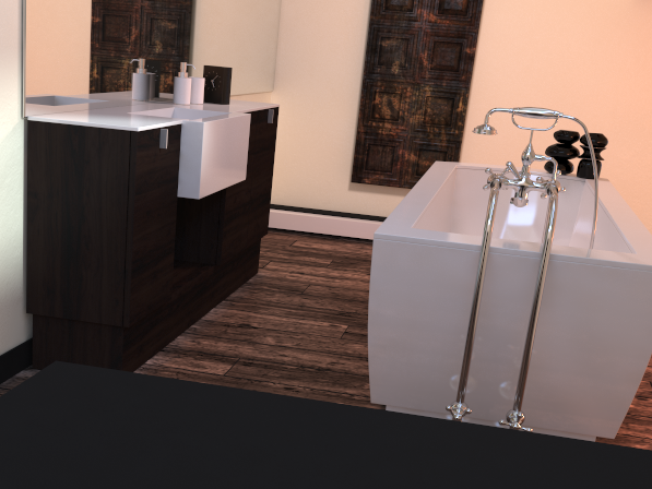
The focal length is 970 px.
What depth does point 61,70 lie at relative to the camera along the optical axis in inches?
127

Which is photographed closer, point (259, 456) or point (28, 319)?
point (259, 456)

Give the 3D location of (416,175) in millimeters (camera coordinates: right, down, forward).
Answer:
(557, -424, 6029)

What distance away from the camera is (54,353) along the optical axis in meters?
3.22

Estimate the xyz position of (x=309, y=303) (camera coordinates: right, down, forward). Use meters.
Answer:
(-0.08, 0.27, 4.41)

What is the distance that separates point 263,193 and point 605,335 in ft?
7.76

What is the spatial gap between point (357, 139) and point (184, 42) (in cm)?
187

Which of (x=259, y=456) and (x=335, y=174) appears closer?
(x=259, y=456)

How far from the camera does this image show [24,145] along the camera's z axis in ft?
10.1

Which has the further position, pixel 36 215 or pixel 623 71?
pixel 623 71

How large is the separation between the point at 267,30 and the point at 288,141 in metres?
0.73

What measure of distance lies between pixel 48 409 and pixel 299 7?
535 cm

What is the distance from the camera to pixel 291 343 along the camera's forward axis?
3.79 meters

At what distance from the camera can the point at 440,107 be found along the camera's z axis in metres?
5.90

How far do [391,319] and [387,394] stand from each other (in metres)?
0.29

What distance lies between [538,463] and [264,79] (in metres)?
5.15

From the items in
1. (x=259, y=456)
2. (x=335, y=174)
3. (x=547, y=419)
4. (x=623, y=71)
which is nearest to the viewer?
(x=259, y=456)

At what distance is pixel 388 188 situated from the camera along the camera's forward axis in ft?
20.1

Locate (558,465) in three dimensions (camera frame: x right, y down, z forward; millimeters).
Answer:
(219, 208, 904)

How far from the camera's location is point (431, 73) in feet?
19.3

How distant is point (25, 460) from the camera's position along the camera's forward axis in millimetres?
811

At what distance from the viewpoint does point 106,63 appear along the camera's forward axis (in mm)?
3581

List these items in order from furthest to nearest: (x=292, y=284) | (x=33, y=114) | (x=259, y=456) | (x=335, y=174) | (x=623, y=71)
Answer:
(x=335, y=174)
(x=623, y=71)
(x=292, y=284)
(x=33, y=114)
(x=259, y=456)
